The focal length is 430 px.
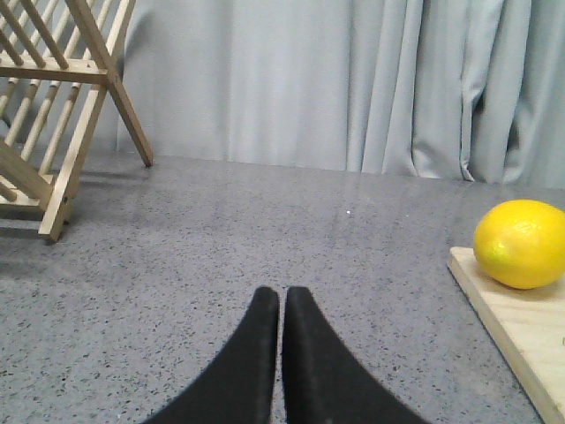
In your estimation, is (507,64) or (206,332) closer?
(206,332)

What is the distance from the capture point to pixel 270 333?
8.7 cm

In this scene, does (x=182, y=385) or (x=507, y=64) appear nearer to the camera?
(x=182, y=385)

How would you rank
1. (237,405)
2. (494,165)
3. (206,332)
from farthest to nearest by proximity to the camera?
(494,165)
(206,332)
(237,405)

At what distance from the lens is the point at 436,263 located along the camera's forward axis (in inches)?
15.93

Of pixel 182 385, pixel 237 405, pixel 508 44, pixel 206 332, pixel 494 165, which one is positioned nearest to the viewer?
pixel 237 405

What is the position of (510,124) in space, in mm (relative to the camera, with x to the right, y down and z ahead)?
(347, -107, 669)

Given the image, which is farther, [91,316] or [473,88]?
[473,88]

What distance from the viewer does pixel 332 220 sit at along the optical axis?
0.490 metres

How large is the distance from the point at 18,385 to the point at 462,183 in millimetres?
634

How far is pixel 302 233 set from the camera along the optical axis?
1.469 feet

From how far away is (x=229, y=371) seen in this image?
0.231 ft

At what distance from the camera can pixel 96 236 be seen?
405mm

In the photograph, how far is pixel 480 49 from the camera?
629mm

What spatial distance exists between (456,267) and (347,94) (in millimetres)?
381

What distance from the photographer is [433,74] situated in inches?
25.92

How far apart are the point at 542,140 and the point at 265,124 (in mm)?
454

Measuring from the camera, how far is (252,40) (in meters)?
0.657

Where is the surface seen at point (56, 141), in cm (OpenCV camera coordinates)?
(-22.6, -5.2, 43.9)

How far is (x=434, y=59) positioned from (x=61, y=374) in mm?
615

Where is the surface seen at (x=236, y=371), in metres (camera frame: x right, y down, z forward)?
(-0.008, 0.028, 0.070)

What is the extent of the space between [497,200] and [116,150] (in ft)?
1.908

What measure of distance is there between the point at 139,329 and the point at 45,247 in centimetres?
15.1
